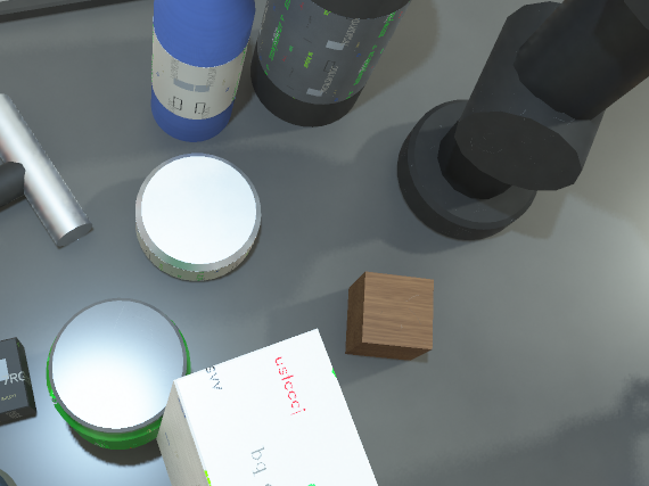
**Check whether the distance from the camera to the can at (197, 216) is below 70 cm. Yes or no?**
yes

**Tell me the distance between the bottle at (203, 17) and point (523, 113). Give it in centimeters.**
around 18.9 cm

**nearer the camera? point (574, 120) or point (304, 120)**
point (574, 120)

**How far does the camera sit from the bottle at (203, 17)? Give it in centimeters.**
around 46.3 cm

**Check: point (523, 113) nearer than 100 cm to camera? Yes or no?**
yes

**Depth check: is point (223, 222) in front of point (535, 122) from the camera's point of view? Yes or no?**
no

**distance from camera to point (157, 394)? Give it in centimeters.**
around 44.2 cm

